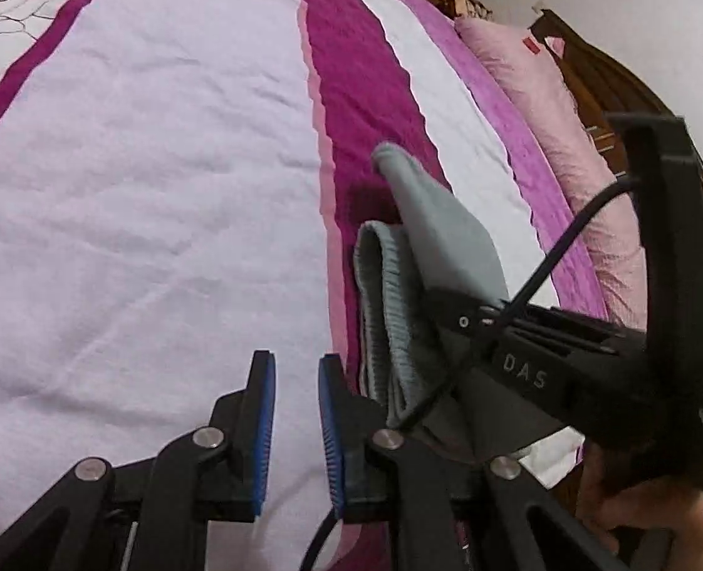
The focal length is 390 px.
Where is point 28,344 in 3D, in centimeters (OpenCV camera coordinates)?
(-11.6, 2.4, 10.3)

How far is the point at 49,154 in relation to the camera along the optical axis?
0.129 metres

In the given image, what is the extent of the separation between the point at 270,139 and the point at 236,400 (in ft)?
0.641

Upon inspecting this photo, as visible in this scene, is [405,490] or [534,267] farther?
[534,267]

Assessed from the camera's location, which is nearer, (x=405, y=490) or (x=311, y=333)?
(x=405, y=490)

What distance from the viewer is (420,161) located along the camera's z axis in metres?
0.385

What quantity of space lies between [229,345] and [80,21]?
9.24 inches

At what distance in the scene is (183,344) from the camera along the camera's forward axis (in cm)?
14.8

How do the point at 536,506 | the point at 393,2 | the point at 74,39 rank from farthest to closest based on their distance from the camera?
the point at 393,2, the point at 74,39, the point at 536,506

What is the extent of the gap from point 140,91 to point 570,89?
1914 mm

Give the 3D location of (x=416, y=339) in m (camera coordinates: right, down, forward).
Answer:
(0.039, 0.032, 0.226)

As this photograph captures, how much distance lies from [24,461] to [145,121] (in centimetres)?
17.8

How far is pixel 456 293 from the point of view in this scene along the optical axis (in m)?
0.216

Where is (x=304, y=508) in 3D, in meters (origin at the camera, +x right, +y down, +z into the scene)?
(-0.018, 0.103, 0.154)

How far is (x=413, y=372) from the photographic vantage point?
216mm

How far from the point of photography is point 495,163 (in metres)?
0.595

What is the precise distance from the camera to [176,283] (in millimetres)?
156

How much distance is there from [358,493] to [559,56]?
2.191m

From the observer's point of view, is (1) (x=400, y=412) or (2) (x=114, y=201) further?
(1) (x=400, y=412)

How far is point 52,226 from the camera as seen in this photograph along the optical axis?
4.82 inches

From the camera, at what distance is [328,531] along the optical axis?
155 mm

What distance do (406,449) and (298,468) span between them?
10.2 cm

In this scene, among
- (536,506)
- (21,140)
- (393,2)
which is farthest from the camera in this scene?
(393,2)
